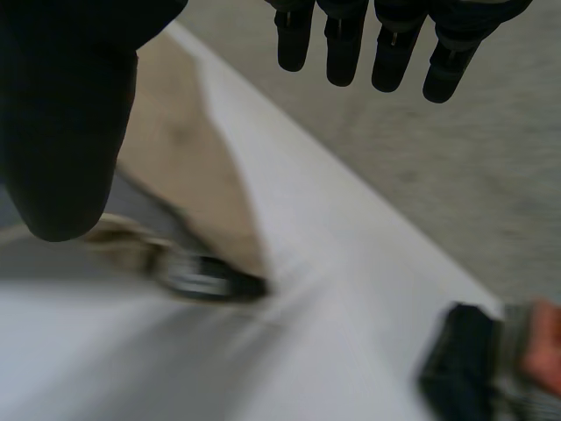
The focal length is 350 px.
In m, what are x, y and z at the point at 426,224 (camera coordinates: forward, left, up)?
(0.696, -0.301, -0.033)

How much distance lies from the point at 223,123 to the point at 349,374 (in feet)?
1.384

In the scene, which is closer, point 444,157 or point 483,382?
point 483,382

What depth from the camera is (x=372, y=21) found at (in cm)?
67.0

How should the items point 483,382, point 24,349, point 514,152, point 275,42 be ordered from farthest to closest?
1. point 275,42
2. point 514,152
3. point 483,382
4. point 24,349

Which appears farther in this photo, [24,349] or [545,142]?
[545,142]

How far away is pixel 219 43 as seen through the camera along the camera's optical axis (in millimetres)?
864

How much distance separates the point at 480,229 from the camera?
2.123ft

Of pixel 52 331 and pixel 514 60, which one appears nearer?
pixel 52 331

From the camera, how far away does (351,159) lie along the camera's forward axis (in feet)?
2.459

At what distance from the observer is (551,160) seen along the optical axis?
57.2 centimetres

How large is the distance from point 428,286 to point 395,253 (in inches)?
2.73

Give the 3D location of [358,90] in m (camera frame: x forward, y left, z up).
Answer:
(0.713, -0.168, 0.242)

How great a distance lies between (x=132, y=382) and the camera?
211 millimetres

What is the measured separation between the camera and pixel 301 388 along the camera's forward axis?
27.2 cm

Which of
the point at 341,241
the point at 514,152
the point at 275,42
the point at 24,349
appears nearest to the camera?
the point at 24,349

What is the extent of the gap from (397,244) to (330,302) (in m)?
0.272

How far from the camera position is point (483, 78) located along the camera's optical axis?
1.961 feet

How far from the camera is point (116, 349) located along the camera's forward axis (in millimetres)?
223

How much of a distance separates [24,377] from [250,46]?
79.6 centimetres

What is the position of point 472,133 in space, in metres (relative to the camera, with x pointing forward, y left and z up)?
(0.623, -0.355, 0.134)

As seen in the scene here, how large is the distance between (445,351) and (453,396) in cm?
6.1

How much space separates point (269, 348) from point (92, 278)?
0.483 ft
